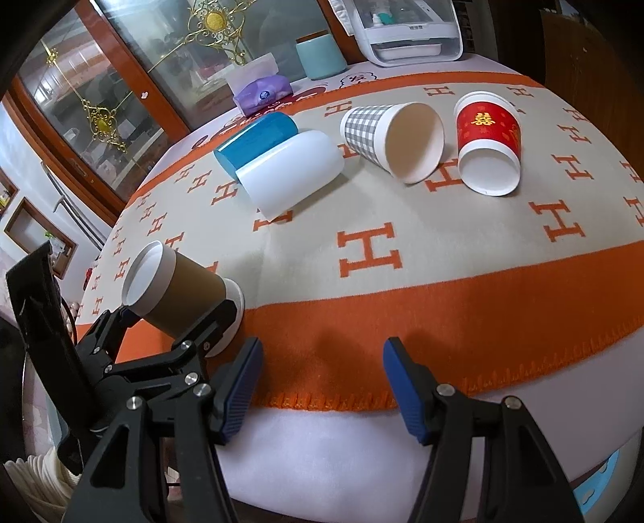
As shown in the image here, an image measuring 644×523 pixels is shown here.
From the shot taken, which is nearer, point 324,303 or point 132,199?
point 324,303

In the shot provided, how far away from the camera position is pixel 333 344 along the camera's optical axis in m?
0.154

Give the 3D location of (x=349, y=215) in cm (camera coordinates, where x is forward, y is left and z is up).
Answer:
(20.4, -2.3, 5.2)

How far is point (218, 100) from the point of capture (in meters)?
0.630

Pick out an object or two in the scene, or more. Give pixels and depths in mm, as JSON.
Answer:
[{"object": "red paper cup", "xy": [487, 133], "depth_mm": 126}, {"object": "tablecloth", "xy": [403, 209], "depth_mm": 188}]

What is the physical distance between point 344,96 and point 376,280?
14.96 inches

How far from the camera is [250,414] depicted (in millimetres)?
148

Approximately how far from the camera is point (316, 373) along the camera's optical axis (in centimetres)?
14.9

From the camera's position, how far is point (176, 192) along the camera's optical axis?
0.398 m

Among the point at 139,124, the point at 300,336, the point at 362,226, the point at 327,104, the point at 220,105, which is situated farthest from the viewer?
the point at 139,124

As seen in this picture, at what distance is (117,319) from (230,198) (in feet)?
0.677

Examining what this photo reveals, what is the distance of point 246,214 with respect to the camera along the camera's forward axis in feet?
0.855

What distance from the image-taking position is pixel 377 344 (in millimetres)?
145

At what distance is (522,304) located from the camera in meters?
0.119

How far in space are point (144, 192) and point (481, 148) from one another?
2.476 ft

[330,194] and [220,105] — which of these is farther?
[220,105]

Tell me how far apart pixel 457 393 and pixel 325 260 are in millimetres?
139

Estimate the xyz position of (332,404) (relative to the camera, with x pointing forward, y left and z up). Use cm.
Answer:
(13.5, -0.6, -7.7)
